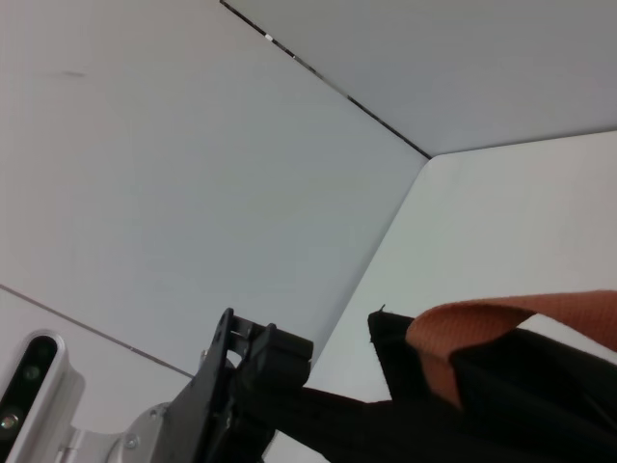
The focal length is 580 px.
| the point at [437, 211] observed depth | 27.9 inches |
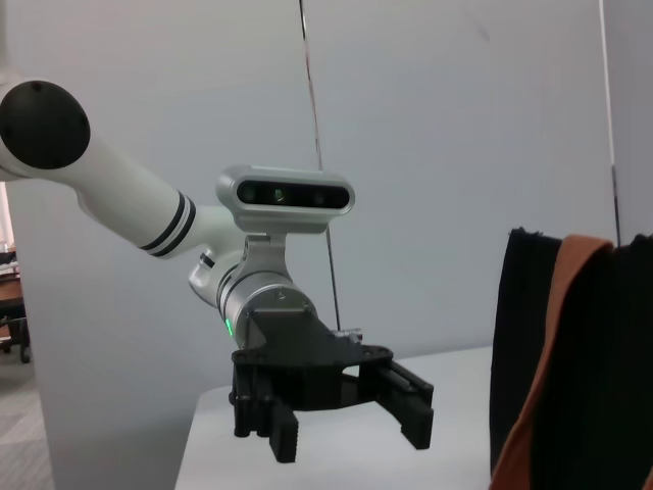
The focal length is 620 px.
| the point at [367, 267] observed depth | 33.5 inches |
